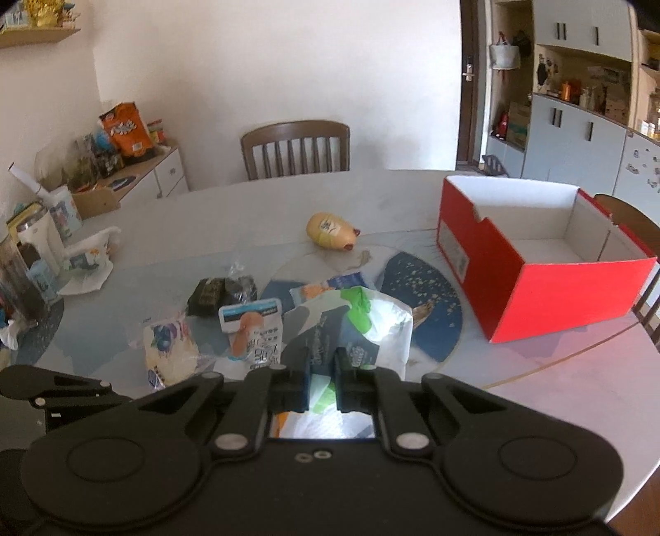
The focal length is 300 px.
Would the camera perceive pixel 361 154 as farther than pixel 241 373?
Yes

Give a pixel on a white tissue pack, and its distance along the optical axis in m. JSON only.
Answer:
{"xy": [362, 325], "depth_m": 0.155}

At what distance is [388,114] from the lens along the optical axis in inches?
46.98

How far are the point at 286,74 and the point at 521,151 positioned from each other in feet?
7.43

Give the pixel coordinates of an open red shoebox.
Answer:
(533,264)

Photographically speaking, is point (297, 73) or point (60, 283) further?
point (297, 73)

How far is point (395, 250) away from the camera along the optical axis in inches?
17.35

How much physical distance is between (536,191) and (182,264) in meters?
0.58

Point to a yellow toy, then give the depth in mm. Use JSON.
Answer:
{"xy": [330, 230], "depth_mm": 417}

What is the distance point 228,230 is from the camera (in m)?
0.52

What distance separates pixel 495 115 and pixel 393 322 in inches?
130.52

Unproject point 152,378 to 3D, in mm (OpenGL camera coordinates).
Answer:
(-163, -94, -253)

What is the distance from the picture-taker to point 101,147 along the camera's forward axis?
3.053 ft

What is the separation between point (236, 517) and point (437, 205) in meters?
0.59

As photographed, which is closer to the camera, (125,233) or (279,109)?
(125,233)

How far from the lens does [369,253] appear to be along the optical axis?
17.32 inches

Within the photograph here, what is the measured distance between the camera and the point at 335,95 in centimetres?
112.4

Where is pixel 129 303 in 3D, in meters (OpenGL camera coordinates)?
(-0.283, -0.033, -0.386)

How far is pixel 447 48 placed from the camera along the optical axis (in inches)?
38.72

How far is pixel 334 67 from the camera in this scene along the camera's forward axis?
3.417 feet
